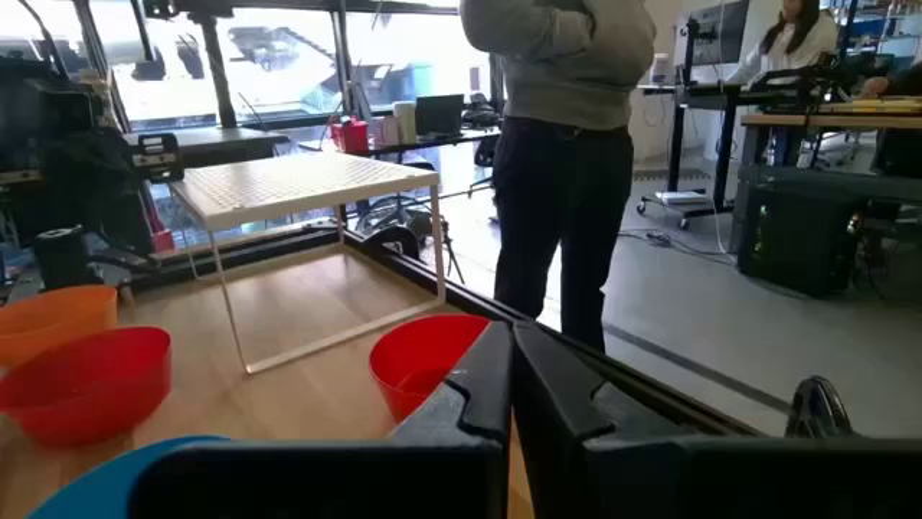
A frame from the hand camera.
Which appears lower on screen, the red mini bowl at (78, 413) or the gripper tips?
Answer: the red mini bowl at (78, 413)
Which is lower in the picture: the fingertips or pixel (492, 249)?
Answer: the fingertips
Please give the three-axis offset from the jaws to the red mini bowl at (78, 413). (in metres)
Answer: left: 0.298 m, down: 0.169 m, forward: 0.183 m
